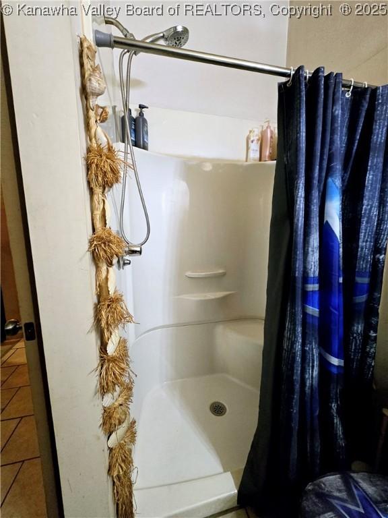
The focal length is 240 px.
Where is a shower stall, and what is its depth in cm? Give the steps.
Pixel: (195, 325)
Endpoints: (189, 514), (200, 160)
Size in pixels = √((200 − 189)² + (514 − 160)²) = 354 px
Physical size ≈ 200.4 cm
Distance from the camera = focal length × physical size / size in pixels = 240 × 200.4 / 354 = 135.9 cm
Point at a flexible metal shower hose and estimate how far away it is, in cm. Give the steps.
Pixel: (131, 149)
Endpoints: (122, 50), (135, 245)
Size in pixels = √((135 − 122)² + (245 − 50)²) = 195 px
Physical size ≈ 87.4 cm
Distance from the camera = focal length × physical size / size in pixels = 240 × 87.4 / 195 = 107.6 cm
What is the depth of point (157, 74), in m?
1.333
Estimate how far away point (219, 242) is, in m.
1.451
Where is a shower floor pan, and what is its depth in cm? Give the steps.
Pixel: (194, 445)
Endpoints: (162, 515), (225, 375)
Size in pixels = √((225 − 162)² + (515 − 375)²) = 154 px
Physical size ≈ 69.0 cm
Distance from the camera = focal length × physical size / size in pixels = 240 × 69.0 / 154 = 107.5 cm
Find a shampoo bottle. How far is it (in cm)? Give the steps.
Pixel: (141, 129)
Endpoints: (141, 104), (142, 148)
Size in pixels = √((142 − 141)² + (148 − 104)²) = 44 px
Physical size ≈ 22.8 cm
Distance from the camera = focal length × physical size / size in pixels = 240 × 22.8 / 44 = 124.4 cm
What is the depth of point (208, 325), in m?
1.450
